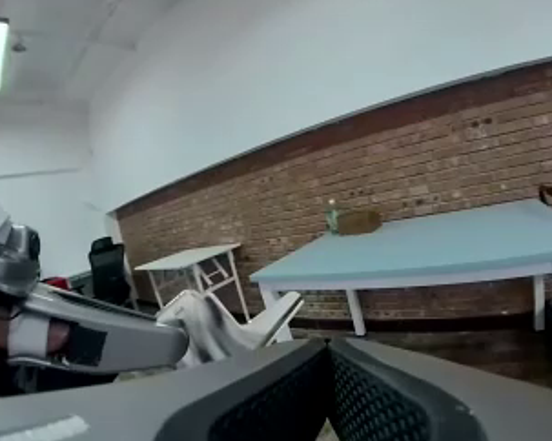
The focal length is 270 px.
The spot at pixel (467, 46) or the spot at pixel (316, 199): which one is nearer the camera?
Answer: spot at pixel (467, 46)
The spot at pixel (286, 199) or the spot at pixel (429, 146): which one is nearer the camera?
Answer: spot at pixel (429, 146)
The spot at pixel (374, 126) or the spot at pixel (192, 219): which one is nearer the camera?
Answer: spot at pixel (374, 126)
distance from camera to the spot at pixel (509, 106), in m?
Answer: 0.98
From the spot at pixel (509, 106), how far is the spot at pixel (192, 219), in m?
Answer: 2.59
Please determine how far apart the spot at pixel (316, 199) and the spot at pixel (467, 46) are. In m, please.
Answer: 1.23
